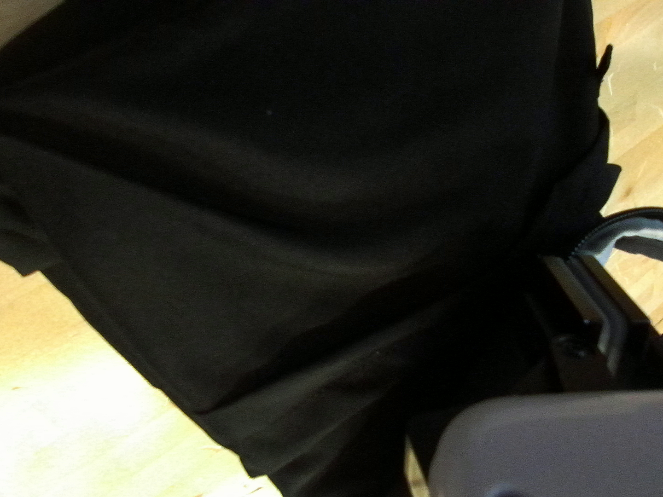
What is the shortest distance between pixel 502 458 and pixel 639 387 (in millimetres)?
63

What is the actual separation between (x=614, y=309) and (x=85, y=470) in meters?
0.31

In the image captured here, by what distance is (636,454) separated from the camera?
67mm

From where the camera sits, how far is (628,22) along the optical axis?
1.392 ft

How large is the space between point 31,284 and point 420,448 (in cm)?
23.3

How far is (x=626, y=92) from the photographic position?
0.46 metres

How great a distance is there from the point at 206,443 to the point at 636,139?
20.06 inches

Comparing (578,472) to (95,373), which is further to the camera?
(95,373)

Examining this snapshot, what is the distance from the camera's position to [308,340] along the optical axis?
0.526 feet

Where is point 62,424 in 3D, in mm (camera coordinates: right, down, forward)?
(-154, 101, 289)

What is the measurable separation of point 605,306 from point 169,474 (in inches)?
12.42

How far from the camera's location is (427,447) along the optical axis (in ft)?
0.31

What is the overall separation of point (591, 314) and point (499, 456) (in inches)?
2.48

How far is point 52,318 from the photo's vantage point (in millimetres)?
266

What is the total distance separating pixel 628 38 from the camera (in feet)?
1.42

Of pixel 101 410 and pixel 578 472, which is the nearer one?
pixel 578 472

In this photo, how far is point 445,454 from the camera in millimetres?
74

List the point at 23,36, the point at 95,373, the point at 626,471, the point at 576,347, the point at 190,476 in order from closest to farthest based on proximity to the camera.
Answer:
the point at 626,471 → the point at 576,347 → the point at 23,36 → the point at 95,373 → the point at 190,476

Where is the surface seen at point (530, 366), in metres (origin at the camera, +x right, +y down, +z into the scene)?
(0.057, 0.034, 0.134)

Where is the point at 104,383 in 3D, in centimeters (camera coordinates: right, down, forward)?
(-13.2, 7.9, 29.3)

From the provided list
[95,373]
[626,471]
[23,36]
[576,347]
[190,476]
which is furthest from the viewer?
[190,476]

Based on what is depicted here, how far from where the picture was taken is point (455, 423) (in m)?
0.08

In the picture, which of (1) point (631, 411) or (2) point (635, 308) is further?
(2) point (635, 308)
